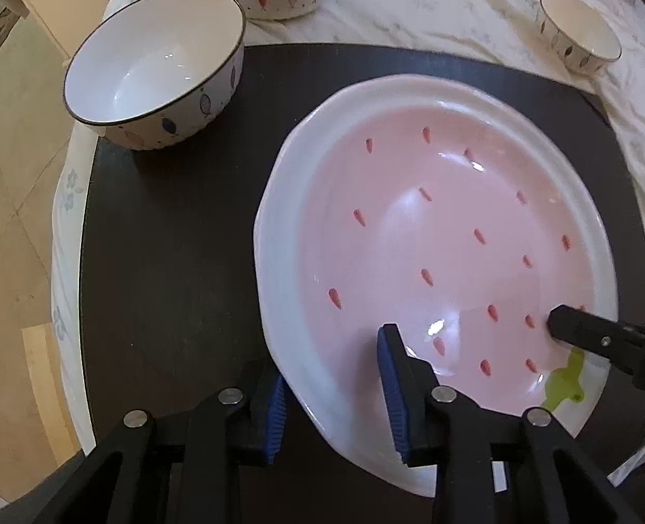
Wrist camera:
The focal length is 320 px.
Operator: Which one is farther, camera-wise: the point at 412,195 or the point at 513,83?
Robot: point at 513,83
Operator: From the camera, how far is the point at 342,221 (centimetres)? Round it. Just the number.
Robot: 14
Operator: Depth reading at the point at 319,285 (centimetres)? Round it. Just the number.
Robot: 12
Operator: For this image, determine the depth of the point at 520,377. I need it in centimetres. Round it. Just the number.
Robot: 14
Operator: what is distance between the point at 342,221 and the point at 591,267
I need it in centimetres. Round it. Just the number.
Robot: 15
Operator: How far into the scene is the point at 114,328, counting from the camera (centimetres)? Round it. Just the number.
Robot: 16
